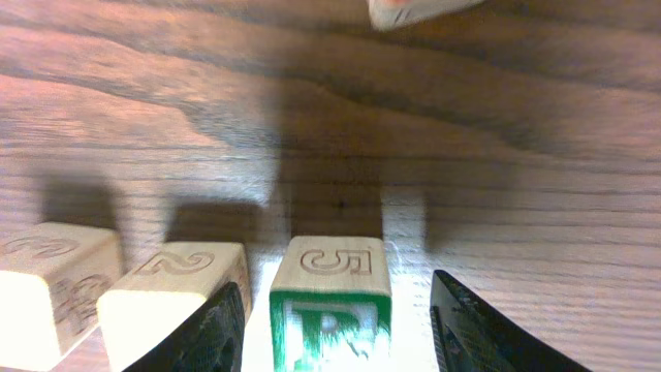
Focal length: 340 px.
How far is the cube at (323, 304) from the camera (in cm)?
8.2
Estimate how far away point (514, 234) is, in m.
0.103
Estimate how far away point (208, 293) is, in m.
0.086
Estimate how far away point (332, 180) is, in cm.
10.4
